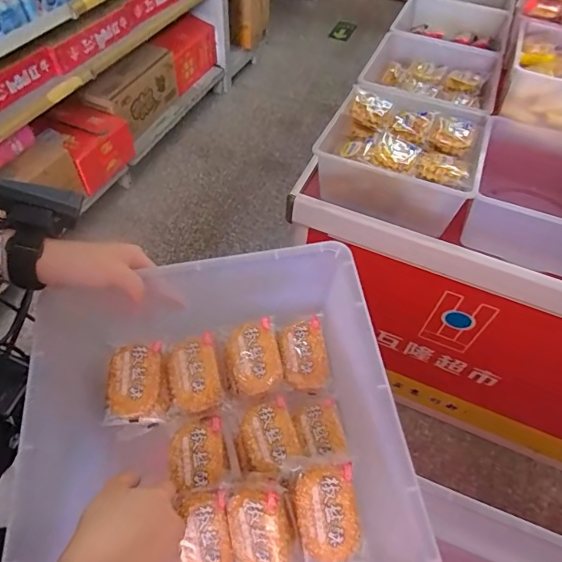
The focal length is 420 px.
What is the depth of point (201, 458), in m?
0.41
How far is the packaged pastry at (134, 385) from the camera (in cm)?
45.0
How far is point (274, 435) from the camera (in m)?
0.42
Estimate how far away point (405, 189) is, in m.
0.81
